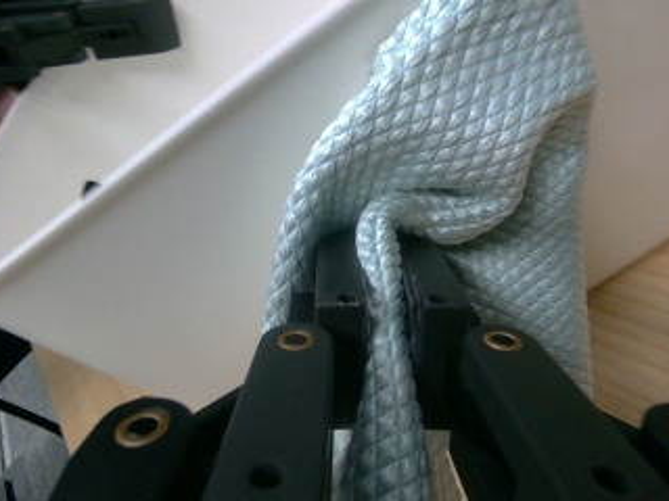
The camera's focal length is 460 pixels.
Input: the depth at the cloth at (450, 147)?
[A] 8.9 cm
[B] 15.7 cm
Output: A
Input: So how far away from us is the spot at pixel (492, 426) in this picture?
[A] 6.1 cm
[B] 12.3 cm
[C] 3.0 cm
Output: A
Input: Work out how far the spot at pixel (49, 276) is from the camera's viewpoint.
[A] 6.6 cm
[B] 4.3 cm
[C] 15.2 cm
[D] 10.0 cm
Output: D
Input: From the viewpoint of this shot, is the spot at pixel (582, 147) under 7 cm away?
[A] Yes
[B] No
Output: B
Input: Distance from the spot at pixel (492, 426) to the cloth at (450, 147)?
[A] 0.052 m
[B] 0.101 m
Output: A
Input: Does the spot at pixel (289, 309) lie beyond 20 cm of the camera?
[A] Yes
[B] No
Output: B
